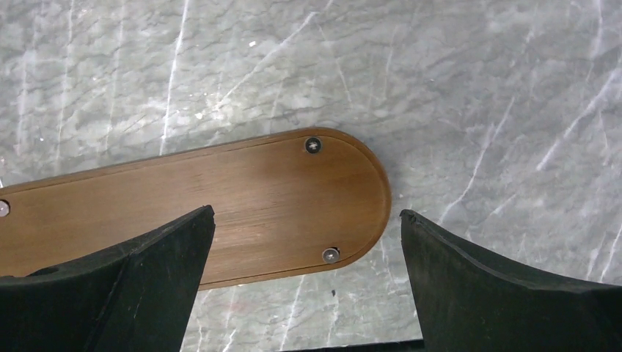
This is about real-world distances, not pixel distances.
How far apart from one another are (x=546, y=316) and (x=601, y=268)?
279mm

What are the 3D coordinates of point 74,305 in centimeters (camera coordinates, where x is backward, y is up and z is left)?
(-6.5, -2.7, 5.0)

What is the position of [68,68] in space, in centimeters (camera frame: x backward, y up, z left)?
(-22.3, 7.5, 17.6)

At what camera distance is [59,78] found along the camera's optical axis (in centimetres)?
22.5

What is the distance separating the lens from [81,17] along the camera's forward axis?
21.5 centimetres

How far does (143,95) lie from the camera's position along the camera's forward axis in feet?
0.744

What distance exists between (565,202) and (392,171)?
0.136 metres

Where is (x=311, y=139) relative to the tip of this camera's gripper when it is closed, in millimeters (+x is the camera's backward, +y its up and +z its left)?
(-56, 41, -2)

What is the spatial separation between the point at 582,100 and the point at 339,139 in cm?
17.7

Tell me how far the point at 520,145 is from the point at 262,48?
19.7 centimetres

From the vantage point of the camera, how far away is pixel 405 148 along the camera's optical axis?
233 mm

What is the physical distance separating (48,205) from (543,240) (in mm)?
367

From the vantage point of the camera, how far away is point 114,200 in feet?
0.712

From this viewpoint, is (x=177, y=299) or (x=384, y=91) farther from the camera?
(x=384, y=91)

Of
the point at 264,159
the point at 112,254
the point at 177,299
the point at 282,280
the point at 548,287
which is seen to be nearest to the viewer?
the point at 548,287

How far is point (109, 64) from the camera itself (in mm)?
222

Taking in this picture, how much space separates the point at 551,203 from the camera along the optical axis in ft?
0.789

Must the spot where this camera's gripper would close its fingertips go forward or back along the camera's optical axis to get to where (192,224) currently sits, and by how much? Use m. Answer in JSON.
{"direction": "back", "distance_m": 0.024}

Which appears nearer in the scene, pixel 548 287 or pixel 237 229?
pixel 548 287

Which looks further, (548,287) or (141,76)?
(141,76)

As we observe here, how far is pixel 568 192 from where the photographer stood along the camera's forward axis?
9.38 inches

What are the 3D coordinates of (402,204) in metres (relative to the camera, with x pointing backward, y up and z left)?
(-0.243, -0.023, -0.065)

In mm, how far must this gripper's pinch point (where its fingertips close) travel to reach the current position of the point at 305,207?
67

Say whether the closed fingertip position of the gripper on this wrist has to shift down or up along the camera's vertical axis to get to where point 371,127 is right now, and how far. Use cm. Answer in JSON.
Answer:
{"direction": "up", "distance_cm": 5.3}

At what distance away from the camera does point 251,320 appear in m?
0.269

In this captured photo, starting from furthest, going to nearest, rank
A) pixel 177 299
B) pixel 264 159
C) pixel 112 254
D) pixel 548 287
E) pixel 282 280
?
pixel 282 280 → pixel 264 159 → pixel 177 299 → pixel 112 254 → pixel 548 287

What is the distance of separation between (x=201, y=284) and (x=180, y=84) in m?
0.145
